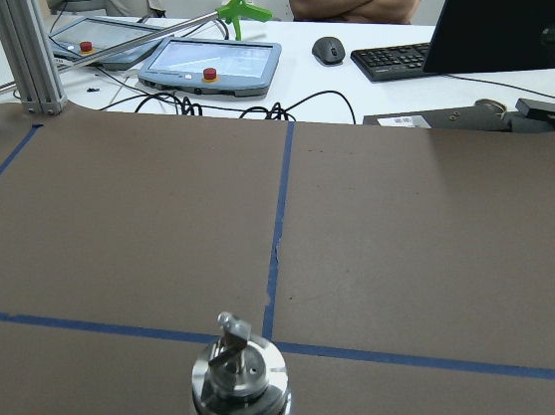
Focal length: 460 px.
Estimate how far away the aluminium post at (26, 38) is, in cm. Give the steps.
Actual size ≈ 6.7 cm
Edge pixels: (2, 46), (45, 33)
Size in pixels = sqrt((45 - 2)^2 + (46 - 33)^2) = 45 px
Distance from the camera = focal length * actual size / size in pixels = 460 * 6.7 / 45 = 68.5 cm
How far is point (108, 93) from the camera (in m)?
1.007
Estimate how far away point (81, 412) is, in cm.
39.5
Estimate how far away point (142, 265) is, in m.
0.516
